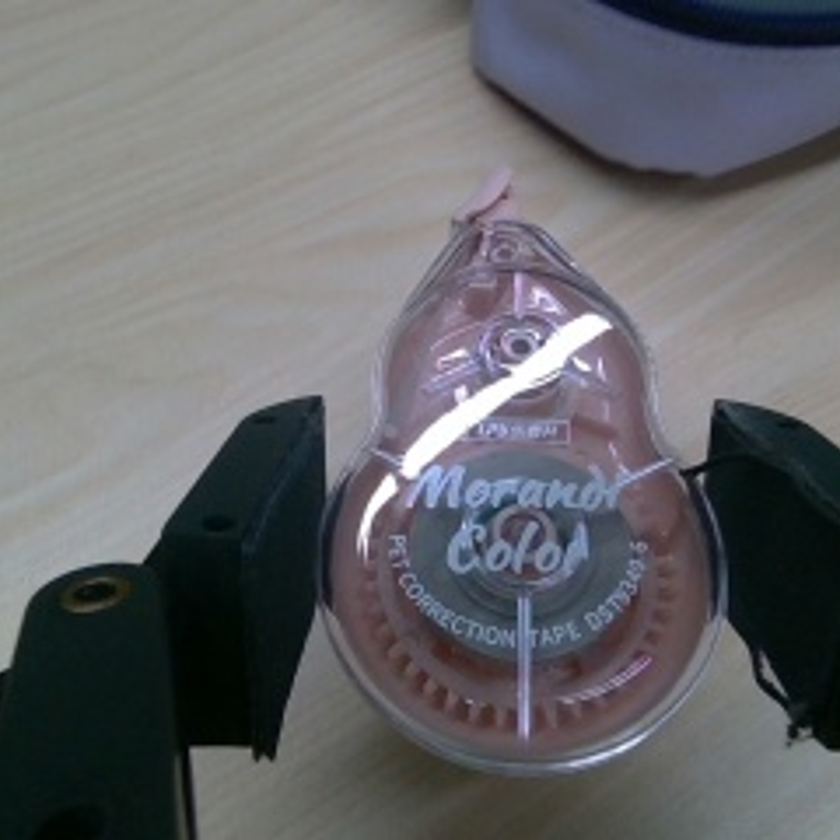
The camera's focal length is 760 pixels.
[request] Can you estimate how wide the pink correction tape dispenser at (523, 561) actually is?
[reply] Around 47 mm.
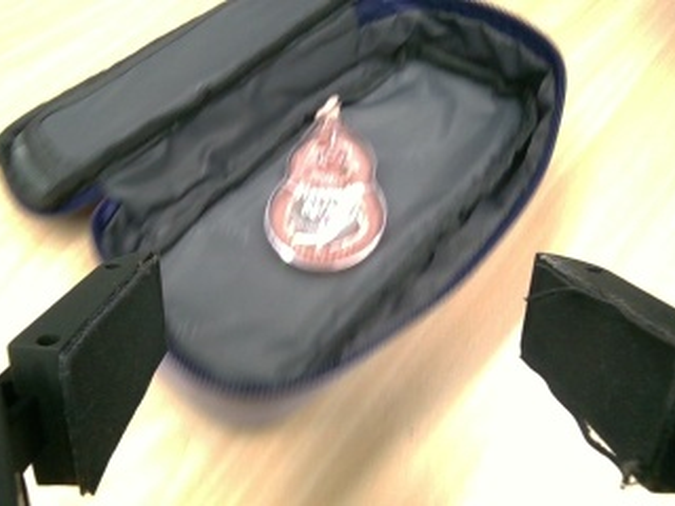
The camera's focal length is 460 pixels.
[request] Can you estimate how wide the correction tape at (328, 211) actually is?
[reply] Around 53 mm.
